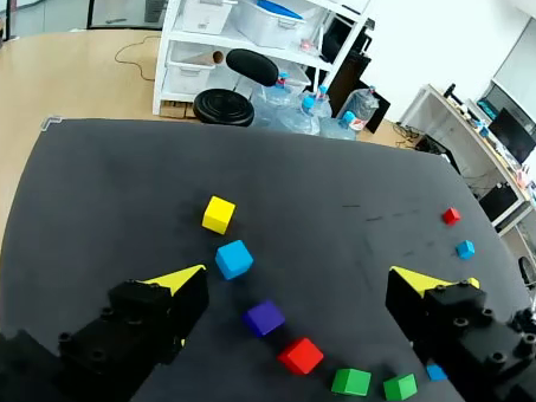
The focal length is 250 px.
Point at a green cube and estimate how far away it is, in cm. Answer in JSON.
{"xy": [352, 381], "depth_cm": 19.6}
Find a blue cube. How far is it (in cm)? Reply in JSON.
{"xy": [233, 259], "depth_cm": 24.7}
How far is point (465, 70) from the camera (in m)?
2.256
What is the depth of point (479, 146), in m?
2.428
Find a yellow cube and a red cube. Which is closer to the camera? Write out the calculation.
Yellow cube: pixel (218, 214), depth ≈ 27.6 cm
Red cube: pixel (302, 356), depth ≈ 20.2 cm
Comparison: 20.2 < 27.6
Closer to the camera: red cube
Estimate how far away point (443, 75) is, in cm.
229.8
